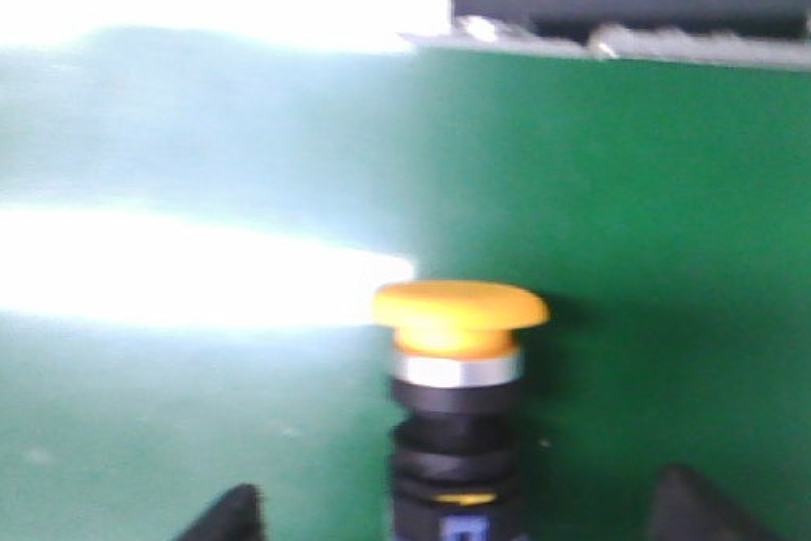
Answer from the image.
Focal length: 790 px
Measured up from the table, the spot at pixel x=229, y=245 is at 0cm.
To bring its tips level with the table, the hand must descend 8cm.
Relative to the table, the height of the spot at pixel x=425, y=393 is 3cm.
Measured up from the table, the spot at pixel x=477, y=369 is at 3cm.
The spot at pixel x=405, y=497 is 3cm above the table.
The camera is 20cm above the table.
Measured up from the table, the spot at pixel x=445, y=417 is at 3cm.
